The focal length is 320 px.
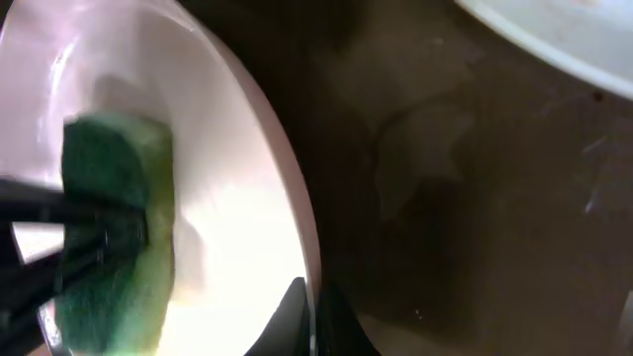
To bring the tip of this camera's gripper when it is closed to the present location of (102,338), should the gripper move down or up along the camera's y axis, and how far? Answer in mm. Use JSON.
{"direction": "down", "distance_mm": 26}

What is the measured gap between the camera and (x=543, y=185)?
0.229 feet

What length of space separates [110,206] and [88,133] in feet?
0.09

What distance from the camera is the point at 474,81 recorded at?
0.239 feet

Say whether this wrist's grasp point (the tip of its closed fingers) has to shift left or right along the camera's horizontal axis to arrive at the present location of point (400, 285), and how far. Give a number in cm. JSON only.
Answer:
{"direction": "right", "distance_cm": 2.5}

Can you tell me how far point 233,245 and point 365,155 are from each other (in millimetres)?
61

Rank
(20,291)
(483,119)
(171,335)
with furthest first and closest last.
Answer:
(171,335)
(20,291)
(483,119)

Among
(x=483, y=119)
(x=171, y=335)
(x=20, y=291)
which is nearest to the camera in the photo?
(x=483, y=119)

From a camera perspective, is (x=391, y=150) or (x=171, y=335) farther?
(x=171, y=335)

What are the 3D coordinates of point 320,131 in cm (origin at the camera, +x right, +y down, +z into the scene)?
(0.2, -1.4, 9.5)

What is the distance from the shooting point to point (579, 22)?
0.06 meters

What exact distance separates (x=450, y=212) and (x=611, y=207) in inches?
1.21

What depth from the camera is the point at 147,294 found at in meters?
0.12

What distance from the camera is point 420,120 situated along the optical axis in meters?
0.08

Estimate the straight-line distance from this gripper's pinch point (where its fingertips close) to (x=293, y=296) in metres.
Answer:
0.02

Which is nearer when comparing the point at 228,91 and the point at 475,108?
the point at 475,108

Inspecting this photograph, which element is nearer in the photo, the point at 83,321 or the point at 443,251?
the point at 443,251

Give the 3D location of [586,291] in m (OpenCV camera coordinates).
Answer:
(0.060, 0.025, 0.070)

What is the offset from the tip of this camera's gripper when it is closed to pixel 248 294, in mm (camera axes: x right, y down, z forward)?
(-24, 9, 25)

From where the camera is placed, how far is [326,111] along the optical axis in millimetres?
93

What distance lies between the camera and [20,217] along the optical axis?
0.10 metres

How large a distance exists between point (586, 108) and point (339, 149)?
0.184 feet

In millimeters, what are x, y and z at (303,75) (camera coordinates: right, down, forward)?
(-3, -30, 95)

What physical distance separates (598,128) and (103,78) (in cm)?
17.1

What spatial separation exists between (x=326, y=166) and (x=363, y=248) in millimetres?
27

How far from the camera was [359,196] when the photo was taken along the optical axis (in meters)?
0.09

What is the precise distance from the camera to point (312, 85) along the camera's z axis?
0.09 meters
